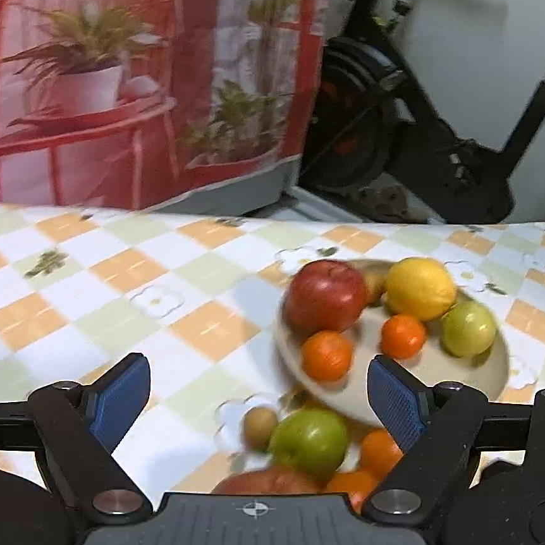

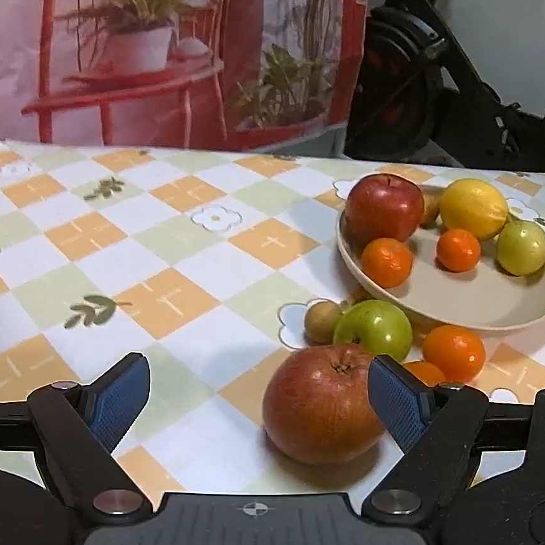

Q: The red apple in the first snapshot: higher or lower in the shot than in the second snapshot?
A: lower
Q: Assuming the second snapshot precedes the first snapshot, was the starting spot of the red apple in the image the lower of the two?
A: no
